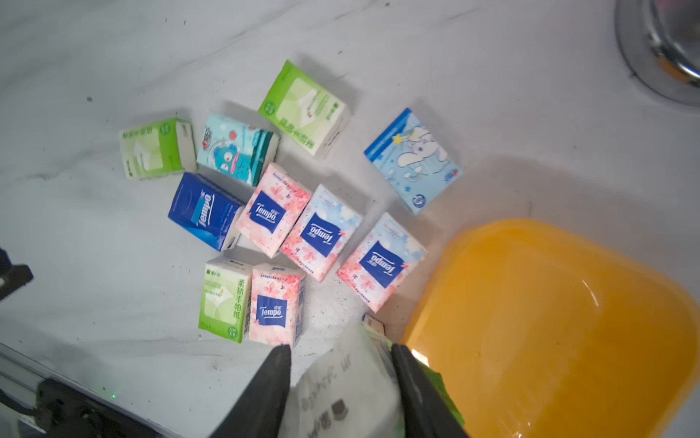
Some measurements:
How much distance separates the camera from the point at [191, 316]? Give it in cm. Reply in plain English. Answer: The point at [191, 316] sits about 29.7 cm away.
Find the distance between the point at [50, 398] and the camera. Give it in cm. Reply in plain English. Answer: 32.4 cm or so.
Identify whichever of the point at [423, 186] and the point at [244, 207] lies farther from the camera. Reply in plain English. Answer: My answer is the point at [244, 207].
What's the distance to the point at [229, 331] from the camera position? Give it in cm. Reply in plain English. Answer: I'd say 25.9 cm.
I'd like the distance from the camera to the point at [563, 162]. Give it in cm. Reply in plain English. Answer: Somewhere near 21.5 cm.
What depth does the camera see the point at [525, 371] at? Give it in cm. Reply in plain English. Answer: Approximately 23.0 cm.
